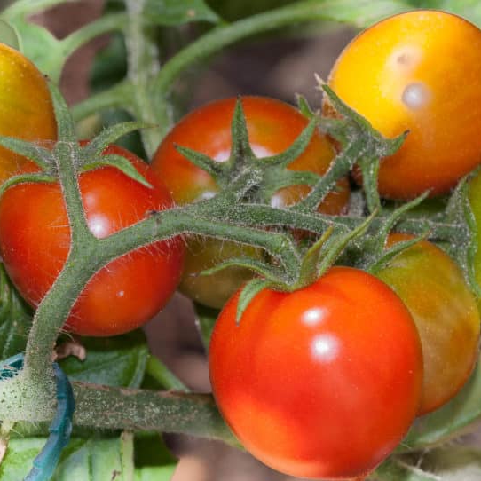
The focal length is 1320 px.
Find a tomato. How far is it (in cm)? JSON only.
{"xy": [200, 185], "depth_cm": 19.8}
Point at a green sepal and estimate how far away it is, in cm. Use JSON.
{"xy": [466, 234], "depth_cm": 20.0}
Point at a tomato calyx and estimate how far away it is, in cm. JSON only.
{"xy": [69, 149], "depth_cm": 17.4}
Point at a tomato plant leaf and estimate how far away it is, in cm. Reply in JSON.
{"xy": [479, 389], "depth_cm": 22.6}
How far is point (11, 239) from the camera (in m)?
0.19
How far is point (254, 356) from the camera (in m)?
0.17
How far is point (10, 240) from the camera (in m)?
0.19
